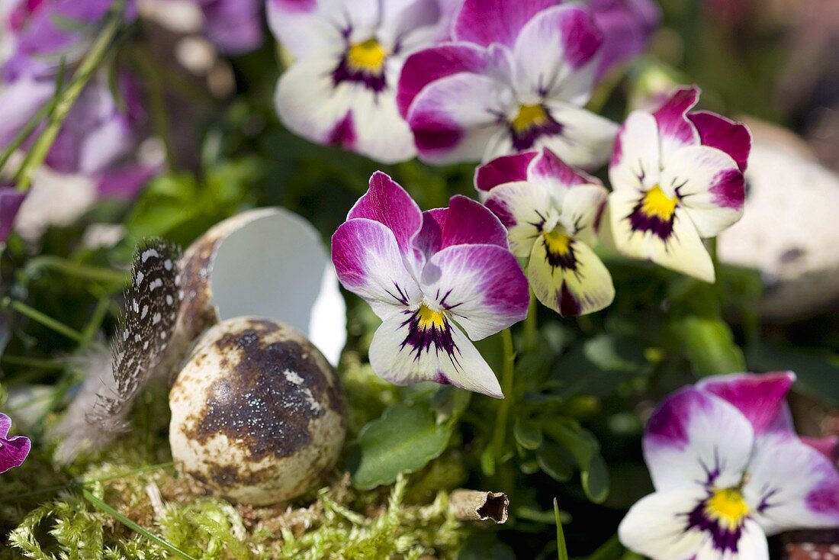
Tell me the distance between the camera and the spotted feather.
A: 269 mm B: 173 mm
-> B: 173 mm
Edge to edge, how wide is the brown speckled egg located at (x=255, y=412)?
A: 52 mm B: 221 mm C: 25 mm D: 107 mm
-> C: 25 mm
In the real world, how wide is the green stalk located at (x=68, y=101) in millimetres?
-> 3 mm
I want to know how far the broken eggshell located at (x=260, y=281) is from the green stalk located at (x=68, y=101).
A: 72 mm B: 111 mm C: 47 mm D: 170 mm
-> C: 47 mm
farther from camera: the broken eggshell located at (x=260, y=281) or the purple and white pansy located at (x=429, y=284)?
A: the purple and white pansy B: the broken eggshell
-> B: the broken eggshell
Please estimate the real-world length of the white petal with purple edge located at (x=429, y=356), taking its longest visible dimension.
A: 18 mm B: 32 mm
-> A: 18 mm
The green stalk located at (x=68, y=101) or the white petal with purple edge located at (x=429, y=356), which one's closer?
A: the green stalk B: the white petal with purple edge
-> B: the white petal with purple edge
